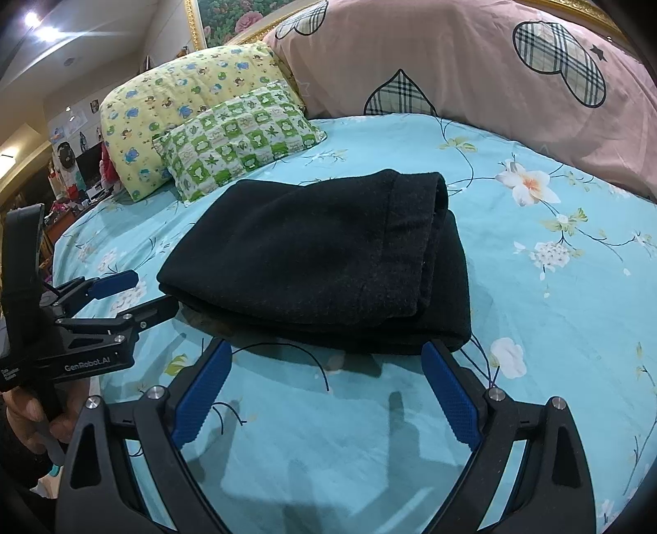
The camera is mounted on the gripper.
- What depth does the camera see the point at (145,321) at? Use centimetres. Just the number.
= 14.0
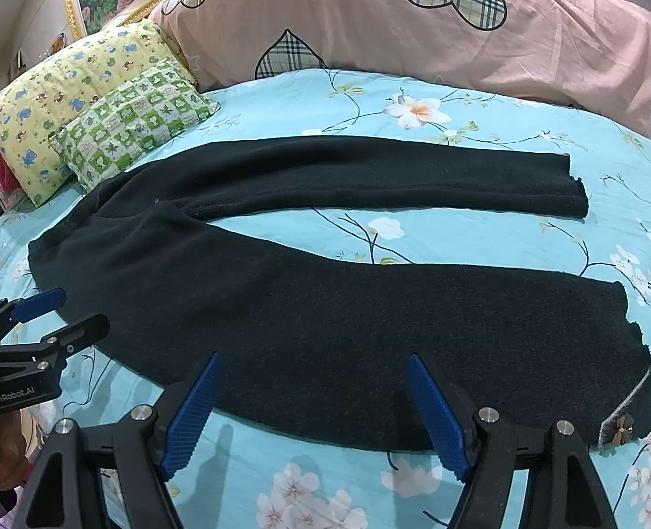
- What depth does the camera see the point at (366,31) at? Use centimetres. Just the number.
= 42.6
